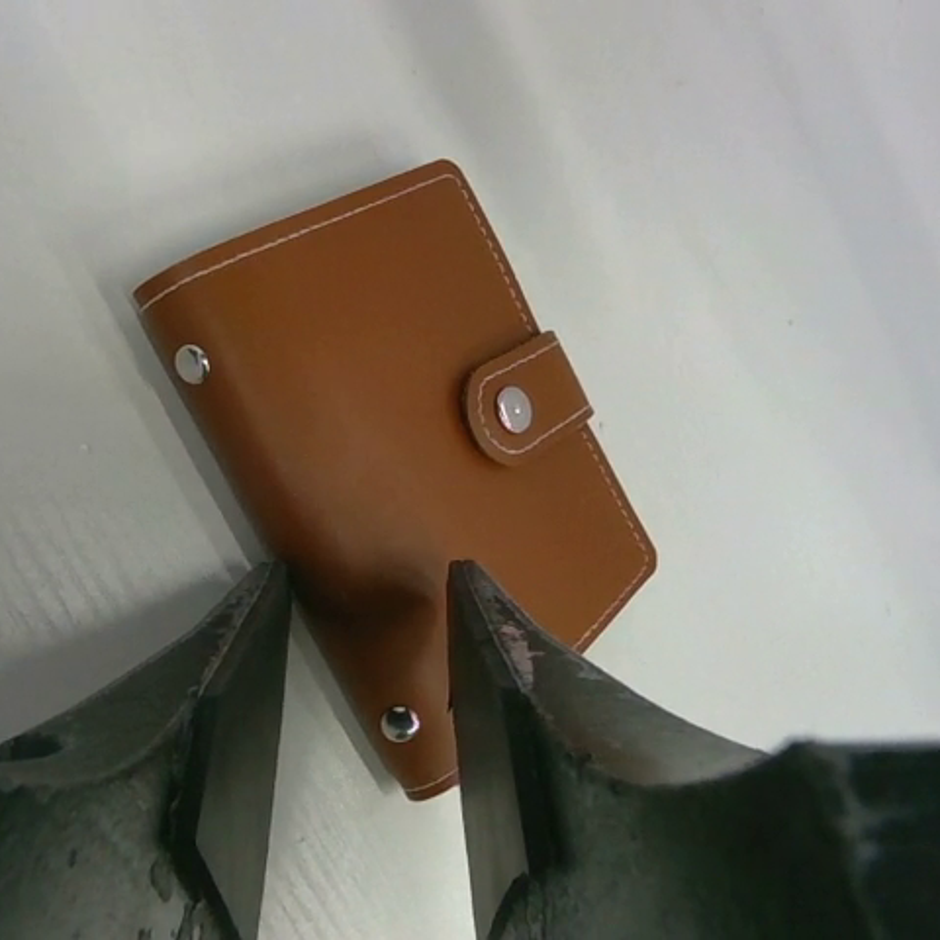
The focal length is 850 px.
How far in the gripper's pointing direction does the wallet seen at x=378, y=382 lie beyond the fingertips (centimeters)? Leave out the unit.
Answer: 3.4
